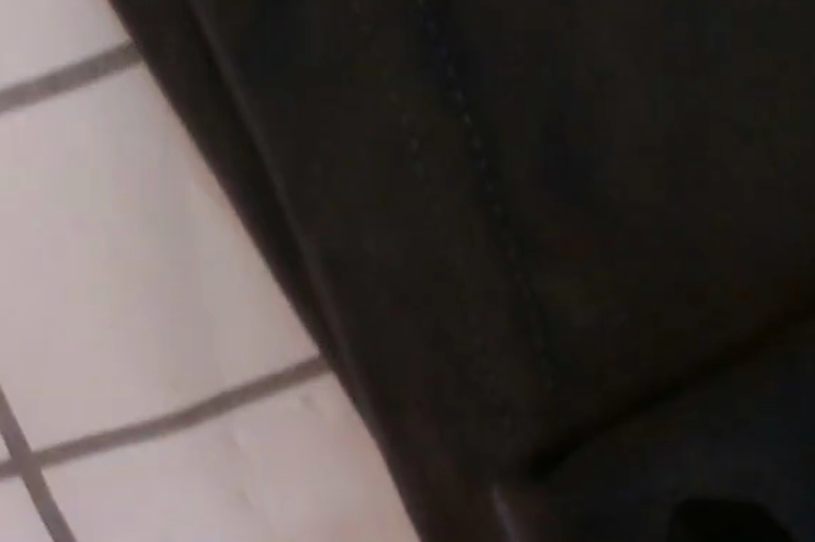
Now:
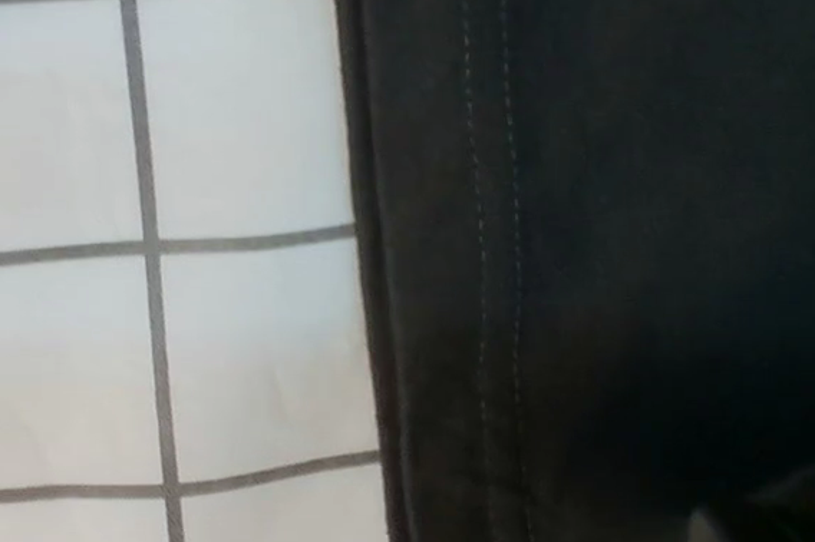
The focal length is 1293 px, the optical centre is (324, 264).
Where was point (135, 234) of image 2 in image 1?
out of view
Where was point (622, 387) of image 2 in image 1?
out of view
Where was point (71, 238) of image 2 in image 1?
out of view
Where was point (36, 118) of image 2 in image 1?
out of view
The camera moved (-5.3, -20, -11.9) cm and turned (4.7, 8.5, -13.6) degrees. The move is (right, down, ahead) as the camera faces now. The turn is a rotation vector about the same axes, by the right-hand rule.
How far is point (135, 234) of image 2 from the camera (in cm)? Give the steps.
Match in image 1: out of view, so can't triangulate
Depth ≈ 20.2 cm
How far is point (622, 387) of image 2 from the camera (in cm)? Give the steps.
Match in image 1: out of view, so can't triangulate
Depth ≈ 19.8 cm
